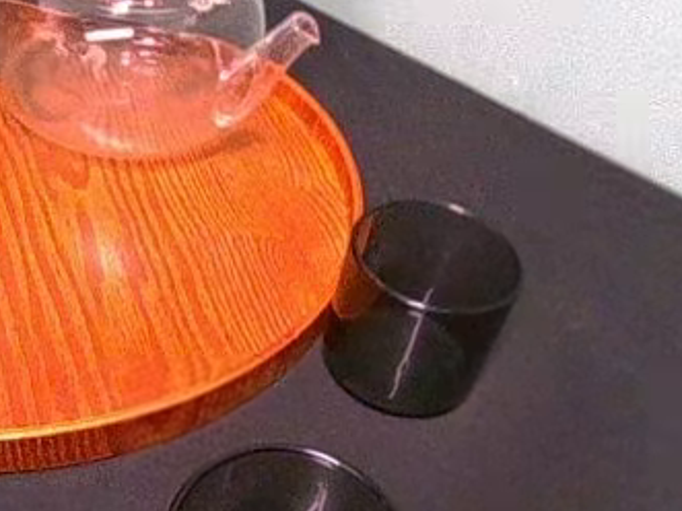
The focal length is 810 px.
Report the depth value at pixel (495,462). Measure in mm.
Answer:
Around 308 mm.
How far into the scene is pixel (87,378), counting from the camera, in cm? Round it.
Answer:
Around 29 cm.
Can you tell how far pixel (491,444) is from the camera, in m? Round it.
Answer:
Around 0.31 m.
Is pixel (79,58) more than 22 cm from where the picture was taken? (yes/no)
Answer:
Yes.
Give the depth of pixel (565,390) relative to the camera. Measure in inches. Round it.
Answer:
Around 14 in.
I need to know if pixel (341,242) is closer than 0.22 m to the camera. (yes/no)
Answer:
No.
